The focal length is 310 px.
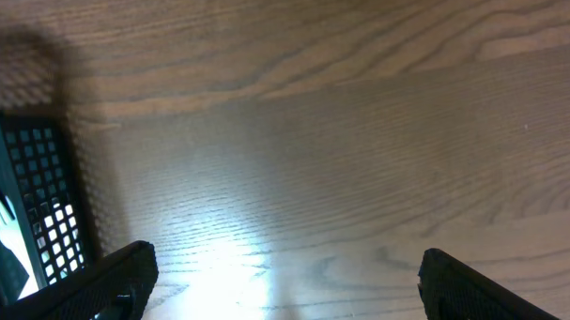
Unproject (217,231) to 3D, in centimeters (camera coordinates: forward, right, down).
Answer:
(32.4, -7.2, 7.6)

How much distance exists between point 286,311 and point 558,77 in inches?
15.10

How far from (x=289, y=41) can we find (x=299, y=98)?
0.179 ft

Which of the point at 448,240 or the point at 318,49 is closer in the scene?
the point at 318,49

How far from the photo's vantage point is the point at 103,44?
0.937 feet

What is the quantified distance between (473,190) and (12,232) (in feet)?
1.537

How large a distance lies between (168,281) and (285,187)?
0.164m

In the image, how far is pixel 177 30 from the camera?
0.941 feet

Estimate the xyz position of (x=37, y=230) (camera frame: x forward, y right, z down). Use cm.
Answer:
(23.7, -19.4, 5.5)

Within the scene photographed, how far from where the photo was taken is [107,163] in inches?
12.03

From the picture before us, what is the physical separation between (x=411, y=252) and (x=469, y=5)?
26.4 cm

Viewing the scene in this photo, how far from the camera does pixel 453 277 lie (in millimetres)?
78

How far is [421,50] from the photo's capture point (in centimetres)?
30.2

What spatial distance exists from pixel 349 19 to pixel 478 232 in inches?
10.66

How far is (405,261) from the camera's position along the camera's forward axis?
0.341 meters

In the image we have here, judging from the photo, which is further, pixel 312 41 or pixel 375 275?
pixel 375 275

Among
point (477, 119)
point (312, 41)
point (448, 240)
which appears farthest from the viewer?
point (448, 240)

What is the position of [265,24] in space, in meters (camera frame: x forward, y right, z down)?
(0.290, -0.019, -0.130)

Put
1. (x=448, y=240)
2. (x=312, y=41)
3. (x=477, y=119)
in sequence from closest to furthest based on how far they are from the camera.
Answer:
(x=312, y=41) < (x=477, y=119) < (x=448, y=240)

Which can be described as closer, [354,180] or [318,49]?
[318,49]

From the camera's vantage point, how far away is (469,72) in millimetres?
308

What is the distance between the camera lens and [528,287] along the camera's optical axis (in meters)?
0.354

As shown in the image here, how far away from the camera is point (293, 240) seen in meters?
0.330
